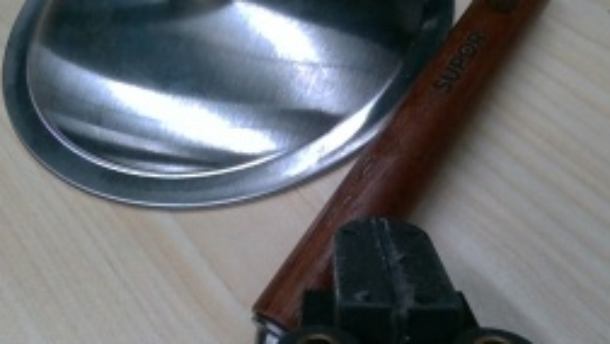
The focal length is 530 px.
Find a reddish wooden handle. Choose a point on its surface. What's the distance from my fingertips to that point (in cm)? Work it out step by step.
Where the fingertips would meet: at (365, 251), depth ≈ 11.2 cm
Reddish wooden handle: at (390, 175), depth ≈ 10.9 cm
Forward = object depth − fingertip depth = 10.9 − 11.2 = -0.3 cm
Right of the fingertips ≈ 0.5 cm
Down from the fingertips ≈ -1.6 cm
Total distance = √(forward² + right² + down²) = √((-0.3)² + 0.5² + (-1.6)²) = 1.7 cm
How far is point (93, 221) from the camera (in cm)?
14.5
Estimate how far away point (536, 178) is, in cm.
13.4
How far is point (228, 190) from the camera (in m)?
0.142
